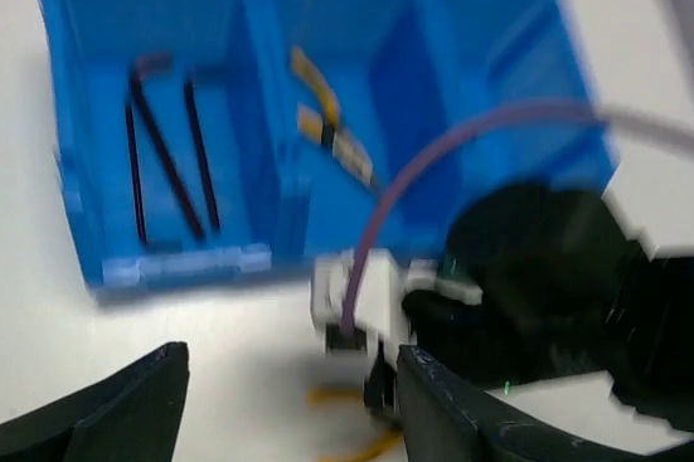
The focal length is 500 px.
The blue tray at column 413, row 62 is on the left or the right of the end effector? Right
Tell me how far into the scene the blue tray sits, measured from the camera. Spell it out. Forty-four centimetres
